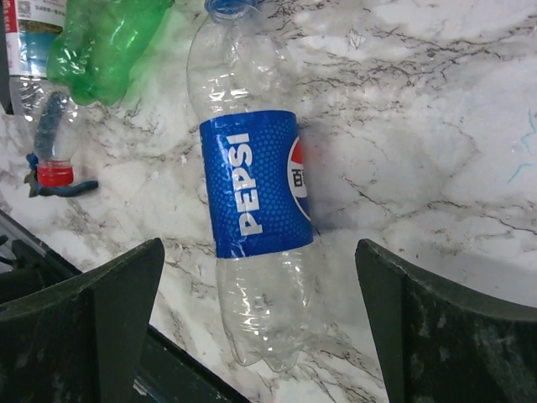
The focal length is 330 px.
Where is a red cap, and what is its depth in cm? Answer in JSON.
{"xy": [51, 175], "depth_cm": 33.1}
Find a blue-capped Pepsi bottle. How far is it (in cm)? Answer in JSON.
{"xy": [269, 264], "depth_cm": 17.9}
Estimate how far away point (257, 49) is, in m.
0.22
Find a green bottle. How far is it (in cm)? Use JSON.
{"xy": [106, 34], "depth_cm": 23.7}
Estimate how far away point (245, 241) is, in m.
0.17
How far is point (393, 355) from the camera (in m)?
0.10
